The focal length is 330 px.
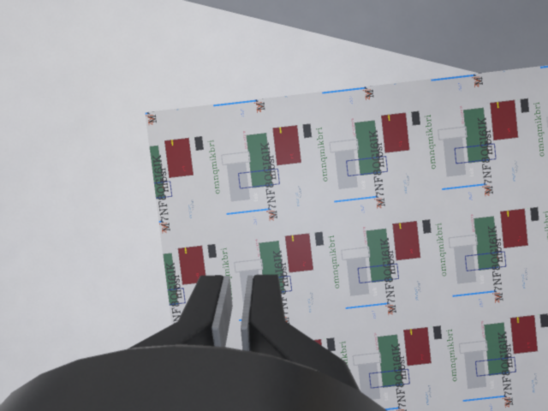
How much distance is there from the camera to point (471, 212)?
0.169 m

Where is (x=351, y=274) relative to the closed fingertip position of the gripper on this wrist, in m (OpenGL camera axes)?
(0.051, -0.008, -0.062)

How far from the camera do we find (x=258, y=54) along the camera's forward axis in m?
0.167

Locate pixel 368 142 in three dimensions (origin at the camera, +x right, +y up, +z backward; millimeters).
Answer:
(48, 32, -168)

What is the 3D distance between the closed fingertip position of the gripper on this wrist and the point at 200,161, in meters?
0.083

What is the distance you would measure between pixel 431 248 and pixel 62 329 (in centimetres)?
19.7

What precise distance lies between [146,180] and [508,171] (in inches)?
7.30

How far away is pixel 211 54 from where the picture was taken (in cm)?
16.7

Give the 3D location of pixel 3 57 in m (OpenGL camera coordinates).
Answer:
(-0.137, 0.075, -0.168)

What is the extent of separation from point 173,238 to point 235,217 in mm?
34

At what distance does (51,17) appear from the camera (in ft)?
0.548

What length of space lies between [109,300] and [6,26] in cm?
14.9

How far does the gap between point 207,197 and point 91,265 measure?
7.0 cm

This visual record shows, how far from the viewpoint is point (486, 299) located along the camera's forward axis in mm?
171

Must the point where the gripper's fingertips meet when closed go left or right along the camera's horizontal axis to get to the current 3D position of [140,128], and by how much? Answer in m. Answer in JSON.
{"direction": "left", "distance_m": 0.057}

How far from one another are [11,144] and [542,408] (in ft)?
1.010

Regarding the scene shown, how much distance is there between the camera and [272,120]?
0.552 ft

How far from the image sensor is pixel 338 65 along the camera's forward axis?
16.7 cm

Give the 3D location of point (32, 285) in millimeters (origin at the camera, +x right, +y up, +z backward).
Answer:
(-126, -42, -171)

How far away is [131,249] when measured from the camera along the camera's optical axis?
0.171m

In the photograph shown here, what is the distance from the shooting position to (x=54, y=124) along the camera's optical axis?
0.169m
